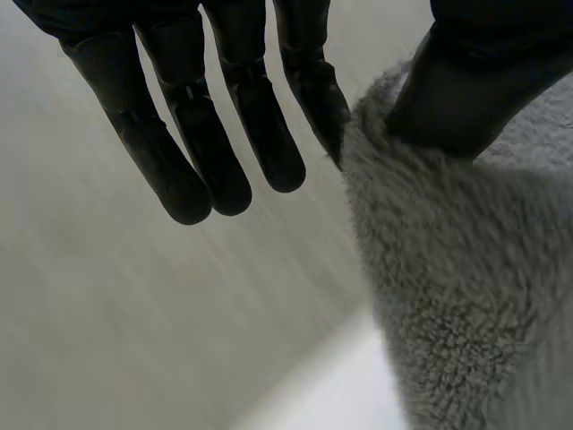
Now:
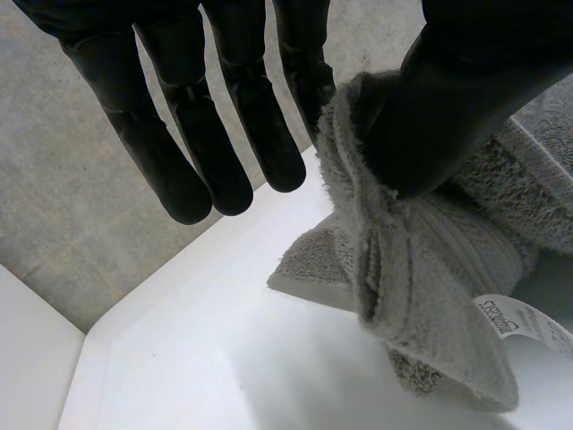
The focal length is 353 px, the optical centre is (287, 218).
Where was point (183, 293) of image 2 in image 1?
out of view
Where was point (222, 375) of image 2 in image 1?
out of view
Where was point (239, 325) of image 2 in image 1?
out of view
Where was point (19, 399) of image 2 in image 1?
out of view
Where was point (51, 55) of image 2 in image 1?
[47, 248]
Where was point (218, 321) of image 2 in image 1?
out of view
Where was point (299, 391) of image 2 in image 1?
out of view
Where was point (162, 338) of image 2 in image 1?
out of view
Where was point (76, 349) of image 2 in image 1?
out of view
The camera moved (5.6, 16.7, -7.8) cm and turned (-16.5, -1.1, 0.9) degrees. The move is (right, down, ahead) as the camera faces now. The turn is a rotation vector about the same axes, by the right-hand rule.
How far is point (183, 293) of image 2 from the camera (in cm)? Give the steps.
Match in image 1: out of view, so can't triangulate
Depth ~ 48.6 cm
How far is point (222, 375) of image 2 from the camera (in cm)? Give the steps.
Match in image 1: out of view, so can't triangulate
Depth ~ 29.2 cm
